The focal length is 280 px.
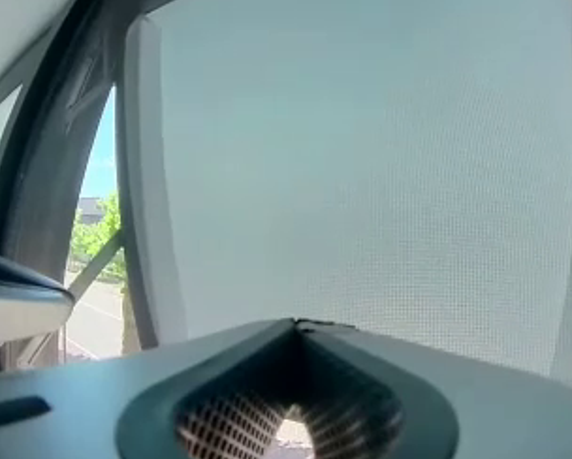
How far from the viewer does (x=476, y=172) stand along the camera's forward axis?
0.998 ft

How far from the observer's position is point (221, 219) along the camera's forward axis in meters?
0.469

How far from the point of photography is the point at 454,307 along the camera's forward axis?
1.143 ft

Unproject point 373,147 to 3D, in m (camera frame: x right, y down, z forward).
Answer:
(0.115, -0.105, 0.350)

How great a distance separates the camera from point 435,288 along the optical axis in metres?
0.354

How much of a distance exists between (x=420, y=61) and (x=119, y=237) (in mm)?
598

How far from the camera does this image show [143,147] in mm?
505

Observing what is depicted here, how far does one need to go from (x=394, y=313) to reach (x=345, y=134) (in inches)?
10.09

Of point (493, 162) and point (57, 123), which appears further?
point (57, 123)

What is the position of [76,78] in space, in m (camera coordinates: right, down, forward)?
(-0.383, -0.254, 0.397)

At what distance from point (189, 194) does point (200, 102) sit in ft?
0.535

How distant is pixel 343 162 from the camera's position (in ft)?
1.215

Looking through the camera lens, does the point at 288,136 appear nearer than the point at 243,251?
Yes

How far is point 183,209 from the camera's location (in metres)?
0.499

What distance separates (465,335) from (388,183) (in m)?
0.237

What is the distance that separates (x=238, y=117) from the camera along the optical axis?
420 millimetres

